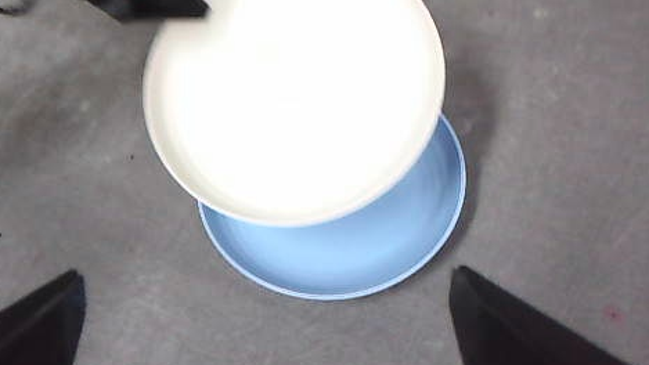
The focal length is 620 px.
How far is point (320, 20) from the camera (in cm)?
41.7
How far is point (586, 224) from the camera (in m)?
0.437
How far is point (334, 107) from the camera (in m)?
0.405
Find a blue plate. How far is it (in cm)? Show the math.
Position in the image: (367, 238)
Edges: (234, 267), (465, 185)
Size in pixels = √((465 - 234)² + (267 - 185)²) = 245 px
True size ≈ 17.2 cm
Depth = focal length · true size / size in pixels = 620 · 17.2 / 245 = 43.5 cm
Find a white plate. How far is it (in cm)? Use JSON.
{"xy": [295, 80], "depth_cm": 41.6}
